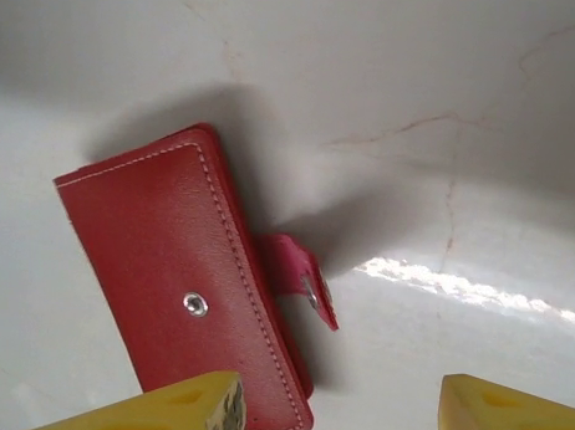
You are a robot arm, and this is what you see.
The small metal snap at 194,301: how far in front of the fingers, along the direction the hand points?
About 62 mm.
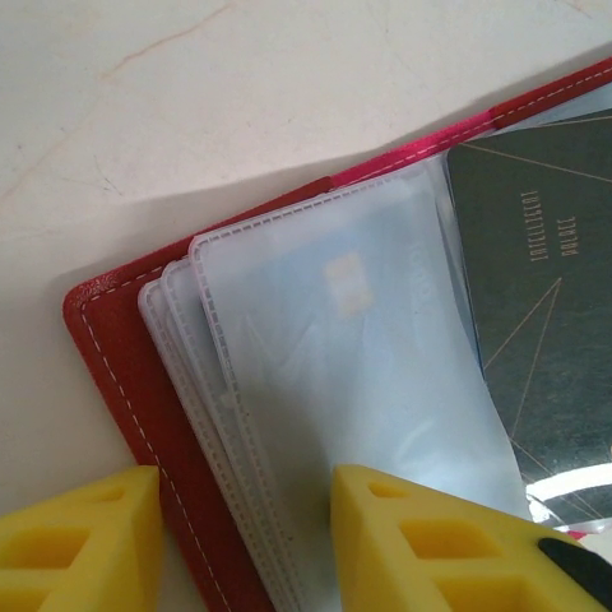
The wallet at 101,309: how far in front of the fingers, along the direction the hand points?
About 11 mm.
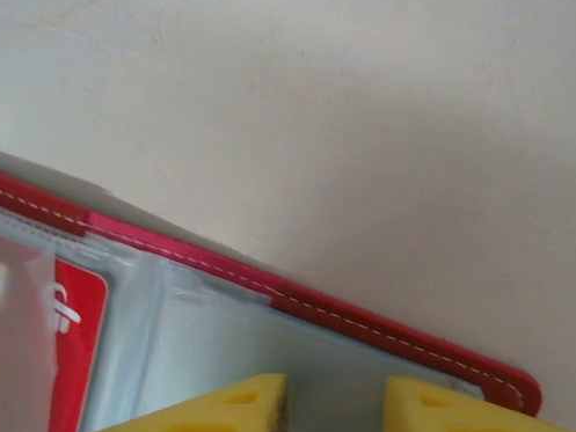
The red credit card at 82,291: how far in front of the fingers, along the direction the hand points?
About 14 mm.
